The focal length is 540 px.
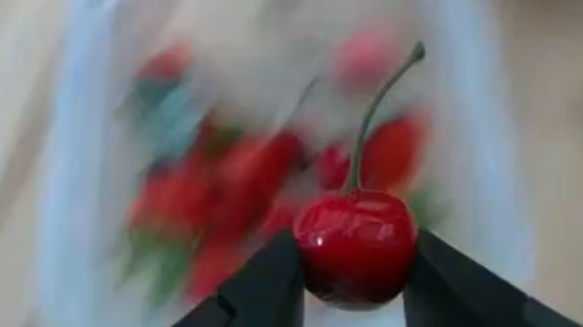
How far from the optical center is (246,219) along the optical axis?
26.4cm

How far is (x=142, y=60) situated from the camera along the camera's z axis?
0.305 m

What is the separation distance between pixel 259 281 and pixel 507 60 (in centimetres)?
26.6

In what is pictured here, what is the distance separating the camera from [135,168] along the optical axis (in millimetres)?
275

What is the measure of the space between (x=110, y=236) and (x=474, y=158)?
0.622 ft

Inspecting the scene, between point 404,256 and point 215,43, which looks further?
point 215,43

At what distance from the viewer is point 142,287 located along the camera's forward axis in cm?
25.4

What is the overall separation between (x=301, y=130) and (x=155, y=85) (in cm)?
8.4

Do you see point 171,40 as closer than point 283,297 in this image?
No

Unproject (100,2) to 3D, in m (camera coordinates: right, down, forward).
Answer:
(-0.119, -0.100, 0.335)

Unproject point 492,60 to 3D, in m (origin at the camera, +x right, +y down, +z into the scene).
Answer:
(0.114, -0.058, 0.302)

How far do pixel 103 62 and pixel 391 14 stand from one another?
0.562 feet

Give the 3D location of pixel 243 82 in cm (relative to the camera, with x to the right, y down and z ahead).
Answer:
(-2.6, -4.5, 29.5)

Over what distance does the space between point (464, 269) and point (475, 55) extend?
245 mm

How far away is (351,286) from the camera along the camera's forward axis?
0.096 meters

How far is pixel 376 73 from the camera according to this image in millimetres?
298

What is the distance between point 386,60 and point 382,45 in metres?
0.010

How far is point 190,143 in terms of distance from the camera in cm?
27.9

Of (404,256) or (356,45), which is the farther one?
(356,45)

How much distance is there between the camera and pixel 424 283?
88 millimetres

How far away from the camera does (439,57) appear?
30.3cm
